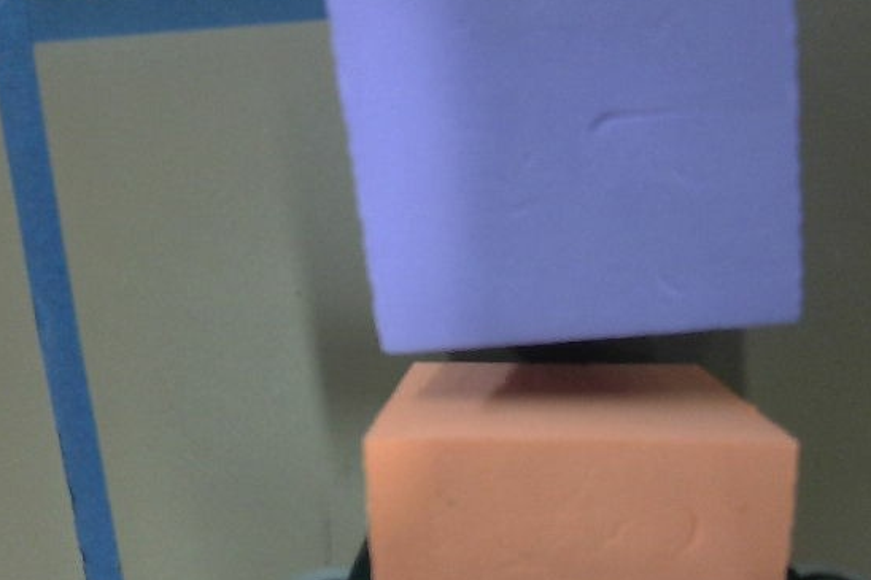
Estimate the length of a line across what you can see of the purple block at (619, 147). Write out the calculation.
True size ≈ 6.0 cm
Opposite edges: (351, 159), (799, 139)
Size in pixels = √((799 - 351)² + (159 - 139)²) = 448 px
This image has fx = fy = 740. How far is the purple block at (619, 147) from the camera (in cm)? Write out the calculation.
Distance from the camera = focal length × true size / size in pixels = 740 × 6.0 / 448 = 9.9 cm
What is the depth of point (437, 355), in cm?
17.0
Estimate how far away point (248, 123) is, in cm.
16.2
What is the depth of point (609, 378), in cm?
14.4
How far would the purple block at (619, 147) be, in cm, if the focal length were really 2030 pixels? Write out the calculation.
Distance from the camera = focal length × true size / size in pixels = 2030 × 6.0 / 448 = 27.2 cm
